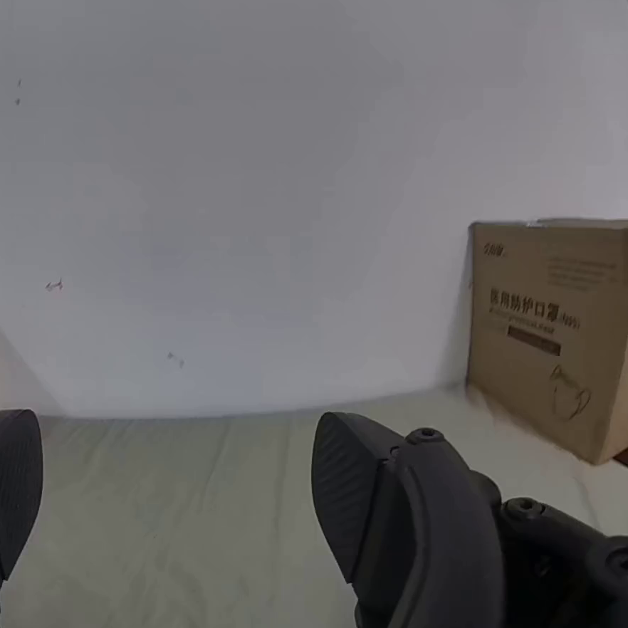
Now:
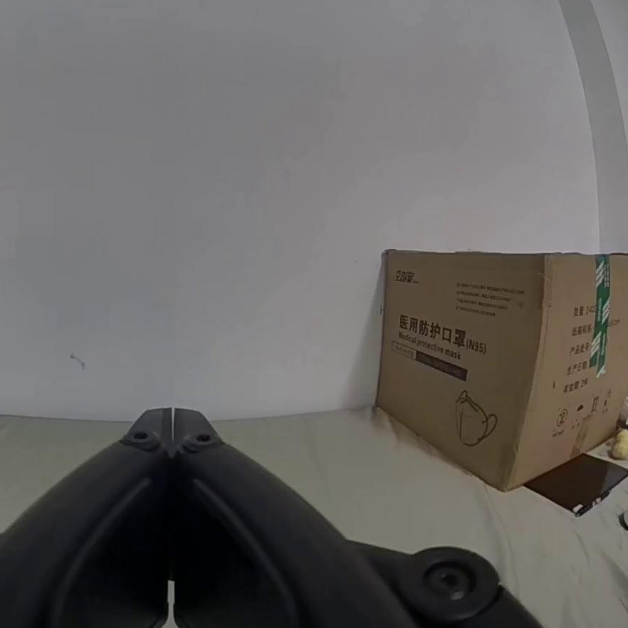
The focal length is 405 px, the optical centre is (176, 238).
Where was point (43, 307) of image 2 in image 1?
[137, 308]
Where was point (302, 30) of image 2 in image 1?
[369, 1]
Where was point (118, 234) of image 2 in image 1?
[208, 228]
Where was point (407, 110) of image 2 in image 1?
[481, 77]
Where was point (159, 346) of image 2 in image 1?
[257, 337]
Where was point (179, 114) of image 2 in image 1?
[258, 99]
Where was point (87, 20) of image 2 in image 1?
[149, 9]
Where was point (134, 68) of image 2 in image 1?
[206, 55]
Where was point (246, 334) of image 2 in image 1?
[342, 318]
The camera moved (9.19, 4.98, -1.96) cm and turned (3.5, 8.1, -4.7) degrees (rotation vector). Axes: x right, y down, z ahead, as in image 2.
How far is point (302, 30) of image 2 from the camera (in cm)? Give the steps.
Match in image 1: (369, 1)
Lens distortion: too large to triangulate
Depth by eye ≈ 115.2 cm
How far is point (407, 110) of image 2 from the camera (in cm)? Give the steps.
Match in image 1: (481, 77)
Lens distortion: too large to triangulate
Depth by eye ≈ 117.1 cm
